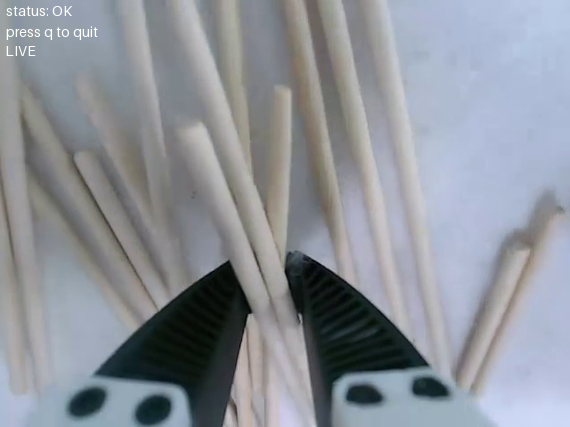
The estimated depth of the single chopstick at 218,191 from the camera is 11.1 centimeters.
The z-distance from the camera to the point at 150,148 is 12.1 centimeters.
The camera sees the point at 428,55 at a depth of 10.6 centimeters.
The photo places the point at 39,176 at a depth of 12.4 centimeters.
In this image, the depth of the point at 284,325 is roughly 12.8 centimeters.
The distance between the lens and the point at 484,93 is 11.0 centimeters.
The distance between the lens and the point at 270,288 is 12.2 centimeters.
